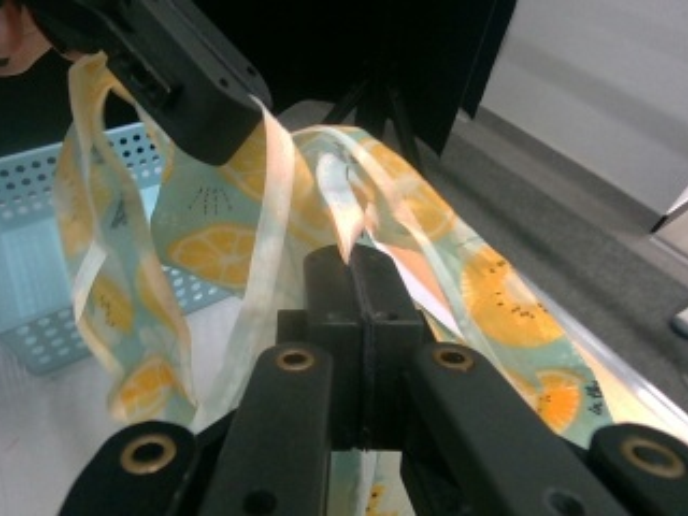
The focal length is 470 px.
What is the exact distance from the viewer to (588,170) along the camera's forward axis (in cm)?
172.3

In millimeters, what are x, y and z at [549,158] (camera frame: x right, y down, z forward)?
(762, -375, 1815)

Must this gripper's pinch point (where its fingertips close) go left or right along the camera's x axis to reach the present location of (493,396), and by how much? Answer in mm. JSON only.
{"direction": "right", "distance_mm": 21}

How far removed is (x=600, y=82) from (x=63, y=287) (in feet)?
5.588

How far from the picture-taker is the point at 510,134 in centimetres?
191.2

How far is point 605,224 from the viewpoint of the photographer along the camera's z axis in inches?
64.73

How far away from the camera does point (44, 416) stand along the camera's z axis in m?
0.350

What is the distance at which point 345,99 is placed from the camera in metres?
1.594

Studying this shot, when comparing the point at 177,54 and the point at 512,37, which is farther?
the point at 512,37

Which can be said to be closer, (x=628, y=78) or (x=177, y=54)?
(x=177, y=54)

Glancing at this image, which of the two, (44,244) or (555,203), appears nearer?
(44,244)

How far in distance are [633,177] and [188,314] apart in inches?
65.31

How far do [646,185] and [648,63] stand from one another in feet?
1.251

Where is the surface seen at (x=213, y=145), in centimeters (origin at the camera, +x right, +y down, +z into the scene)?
(-3.5, -3.0, 12.1)

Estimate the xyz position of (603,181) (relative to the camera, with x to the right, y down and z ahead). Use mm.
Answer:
(888, -264, 1689)

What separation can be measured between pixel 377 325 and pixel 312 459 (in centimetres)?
3.1

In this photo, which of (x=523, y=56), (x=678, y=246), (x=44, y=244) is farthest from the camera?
(x=523, y=56)

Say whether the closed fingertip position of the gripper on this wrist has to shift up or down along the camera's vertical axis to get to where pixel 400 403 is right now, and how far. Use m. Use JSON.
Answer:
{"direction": "down", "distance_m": 0.019}

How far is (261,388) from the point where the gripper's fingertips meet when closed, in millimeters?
51

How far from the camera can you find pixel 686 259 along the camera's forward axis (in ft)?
5.157

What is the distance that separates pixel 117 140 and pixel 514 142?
5.646 ft

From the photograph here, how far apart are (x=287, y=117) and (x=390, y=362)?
176.1cm

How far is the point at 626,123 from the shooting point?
1578 mm

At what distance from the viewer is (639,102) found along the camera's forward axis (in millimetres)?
1524

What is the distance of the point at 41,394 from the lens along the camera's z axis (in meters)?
0.361

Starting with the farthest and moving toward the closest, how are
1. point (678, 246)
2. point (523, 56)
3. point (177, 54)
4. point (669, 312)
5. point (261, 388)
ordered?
point (523, 56) → point (678, 246) → point (669, 312) → point (177, 54) → point (261, 388)

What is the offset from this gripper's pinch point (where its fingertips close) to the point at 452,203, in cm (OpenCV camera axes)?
(37.2, -19.6, 154.1)
